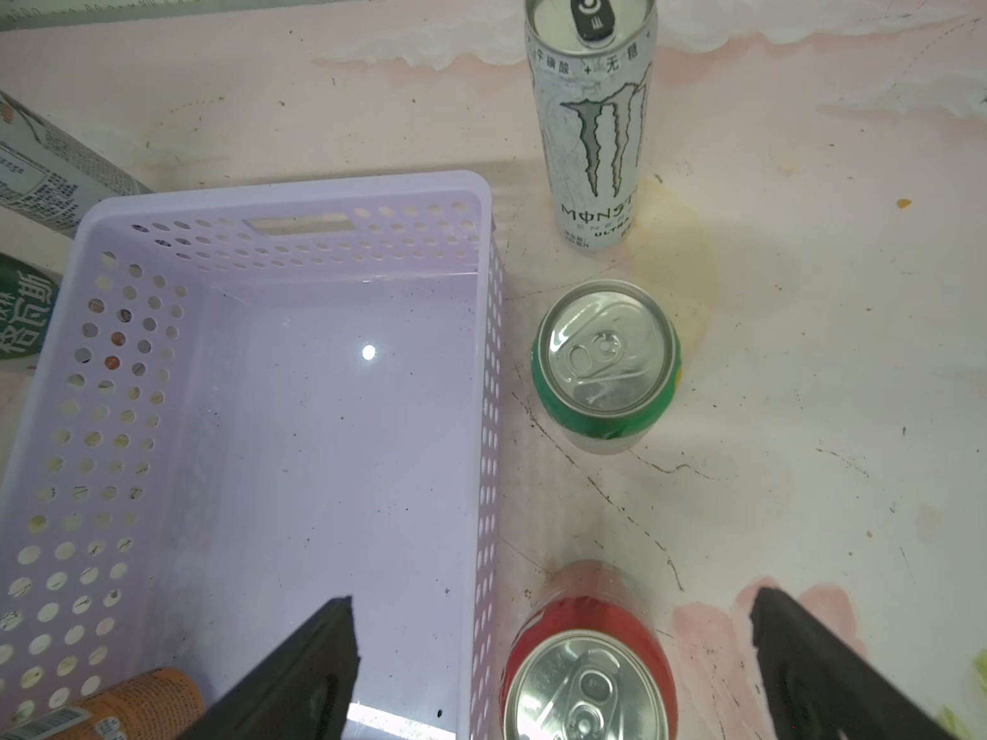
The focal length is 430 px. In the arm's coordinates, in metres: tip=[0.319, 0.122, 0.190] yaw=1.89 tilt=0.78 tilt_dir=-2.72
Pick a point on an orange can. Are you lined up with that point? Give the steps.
Orange can: pixel (118, 727)
Where the gripper would land if lowered vertically: (580, 555)
Gap right in the image ~ -0.233 m
Gap up in the image ~ -0.077 m
Image right, in the arm's axes = (cos(yaw), sin(yaw)) = (cos(1.89), sin(1.89)) = (-0.314, 0.949)
Image up, in the arm's axes = (-sin(yaw), cos(yaw)) = (-0.949, -0.314)
Move = gap right * image right + gap up * image up = -0.233 * (-0.314, 0.949) + (-0.077) * (-0.949, -0.314) = (0.146, -0.197) m
Goal = tip + move = (0.319, 0.122) + (0.146, -0.197) = (0.465, -0.075) m
Length of the move = sqrt(0.146**2 + (-0.197)**2) = 0.245 m
Lined up (within 0.02 m)? 0.245 >= 0.02, so no
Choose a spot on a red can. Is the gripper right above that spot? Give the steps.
Red can: pixel (588, 688)
Where the gripper would land if lowered vertically: (580, 555)
Gap right in the image ~ 0.006 m
Gap up in the image ~ -0.032 m
Image right, in the arm's axes = (cos(yaw), sin(yaw)) = (cos(1.89), sin(1.89)) = (-0.314, 0.949)
Image up, in the arm's axes = (-sin(yaw), cos(yaw)) = (-0.949, -0.314)
Move = gap right * image right + gap up * image up = 0.006 * (-0.314, 0.949) + (-0.032) * (-0.949, -0.314) = (0.028, 0.016) m
Goal = tip + move = (0.319, 0.122) + (0.028, 0.016) = (0.347, 0.138) m
Length of the move = sqrt(0.028**2 + 0.016**2) = 0.032 m
Lined up (within 0.02 m)? 0.032 >= 0.02, so no
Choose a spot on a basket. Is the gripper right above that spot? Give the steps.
Basket: pixel (254, 459)
Where the gripper would land if lowered vertically: (580, 555)
Gap right in the image ~ -0.226 m
Gap up in the image ~ 0.054 m
Image right, in the arm's axes = (cos(yaw), sin(yaw)) = (cos(1.89), sin(1.89)) = (-0.314, 0.949)
Image up, in the arm's axes = (-sin(yaw), cos(yaw)) = (-0.949, -0.314)
Move = gap right * image right + gap up * image up = -0.226 * (-0.314, 0.949) + 0.054 * (-0.949, -0.314) = (0.020, -0.231) m
Goal = tip + move = (0.319, 0.122) + (0.020, -0.231) = (0.339, -0.109) m
Length of the move = sqrt(0.020**2 + (-0.231)**2) = 0.232 m
Lined up (within 0.02 m)? 0.232 >= 0.02, so no
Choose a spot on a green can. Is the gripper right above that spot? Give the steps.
Green can: pixel (606, 351)
Where the gripper would land if lowered vertically: (580, 555)
Gap right in the image ~ 0.015 m
Gap up in the image ~ 0.080 m
Image right, in the arm's axes = (cos(yaw), sin(yaw)) = (cos(1.89), sin(1.89)) = (-0.314, 0.949)
Image up, in the arm's axes = (-sin(yaw), cos(yaw)) = (-0.949, -0.314)
Move = gap right * image right + gap up * image up = 0.015 * (-0.314, 0.949) + 0.080 * (-0.949, -0.314) = (-0.081, -0.011) m
Goal = tip + move = (0.319, 0.122) + (-0.081, -0.011) = (0.238, 0.111) m
Length of the move = sqrt((-0.081)**2 + (-0.011)**2) = 0.082 m
Lined up (within 0.02 m)? 0.082 >= 0.02, so no
